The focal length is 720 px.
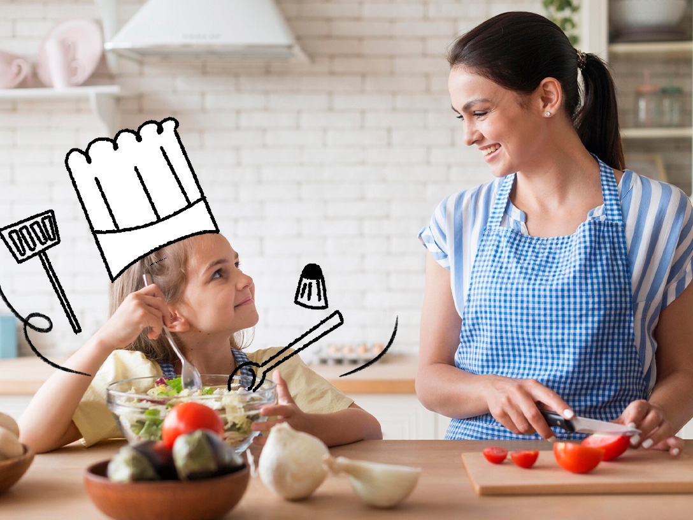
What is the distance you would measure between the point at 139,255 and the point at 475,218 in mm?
733

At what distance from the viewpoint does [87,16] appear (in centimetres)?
312

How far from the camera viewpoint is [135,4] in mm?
3102

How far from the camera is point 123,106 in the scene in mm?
3131

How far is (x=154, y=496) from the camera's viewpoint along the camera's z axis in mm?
740

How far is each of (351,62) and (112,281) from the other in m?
2.02

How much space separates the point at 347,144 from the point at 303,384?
5.96ft

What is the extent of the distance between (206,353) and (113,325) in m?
0.34

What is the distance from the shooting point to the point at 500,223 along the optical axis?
1.56 metres

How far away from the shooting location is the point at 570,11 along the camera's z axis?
117 inches

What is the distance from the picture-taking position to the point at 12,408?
2.61m

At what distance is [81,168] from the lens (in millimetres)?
1274

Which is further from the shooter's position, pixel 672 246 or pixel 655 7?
pixel 655 7

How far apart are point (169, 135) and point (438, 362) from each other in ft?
2.39

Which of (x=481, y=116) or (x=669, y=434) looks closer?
(x=669, y=434)

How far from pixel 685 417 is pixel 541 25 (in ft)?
2.71

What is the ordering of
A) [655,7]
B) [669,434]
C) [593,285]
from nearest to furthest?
[669,434] < [593,285] < [655,7]

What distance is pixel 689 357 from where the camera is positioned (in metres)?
1.44

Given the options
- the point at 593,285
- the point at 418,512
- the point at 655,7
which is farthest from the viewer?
the point at 655,7

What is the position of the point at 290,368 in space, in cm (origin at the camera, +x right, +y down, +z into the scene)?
(-12, 23, 154)

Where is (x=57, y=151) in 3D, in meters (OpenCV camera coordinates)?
(-1.26, -0.47, 3.14)

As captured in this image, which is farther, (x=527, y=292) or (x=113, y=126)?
(x=113, y=126)

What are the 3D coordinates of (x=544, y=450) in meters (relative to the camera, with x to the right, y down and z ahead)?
(0.33, 0.31, 1.18)
